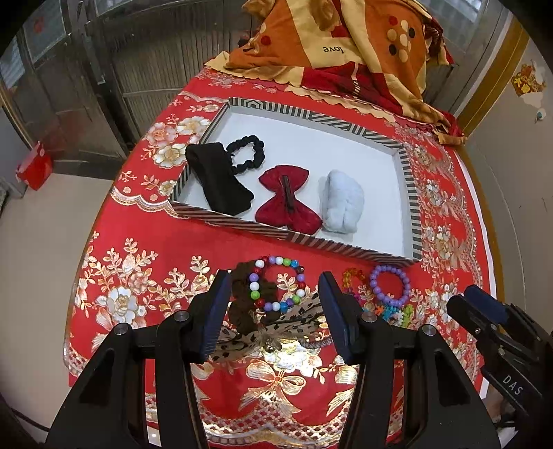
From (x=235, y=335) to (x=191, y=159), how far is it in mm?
208

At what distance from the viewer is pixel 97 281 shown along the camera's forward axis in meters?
0.206

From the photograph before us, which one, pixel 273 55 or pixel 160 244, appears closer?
pixel 160 244

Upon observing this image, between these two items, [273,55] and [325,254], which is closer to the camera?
[325,254]

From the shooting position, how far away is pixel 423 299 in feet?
0.804

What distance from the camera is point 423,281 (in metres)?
0.257

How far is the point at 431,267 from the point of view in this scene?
0.268 metres

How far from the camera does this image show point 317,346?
212 mm

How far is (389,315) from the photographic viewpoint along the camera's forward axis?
21.3cm

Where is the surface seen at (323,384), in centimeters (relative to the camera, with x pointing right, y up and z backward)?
(5.8, -18.4, -19.2)

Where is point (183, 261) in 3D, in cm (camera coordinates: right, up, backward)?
(-10.9, -4.2, -23.8)

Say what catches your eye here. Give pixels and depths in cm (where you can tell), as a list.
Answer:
- leopard bow (277,328): 19.9 cm
- black scrunchie (247,152): 31.2 cm
- red bow clip (287,197): 26.2 cm
- red box (35,166)
- purple bead bracelet (389,285)
- striped-rim white tray (304,242): 24.5 cm

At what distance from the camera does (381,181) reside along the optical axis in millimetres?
320

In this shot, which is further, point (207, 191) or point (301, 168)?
point (301, 168)

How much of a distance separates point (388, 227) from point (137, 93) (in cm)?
117.7

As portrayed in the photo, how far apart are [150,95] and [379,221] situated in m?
1.098

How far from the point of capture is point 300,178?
0.287m

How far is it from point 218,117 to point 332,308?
324 mm
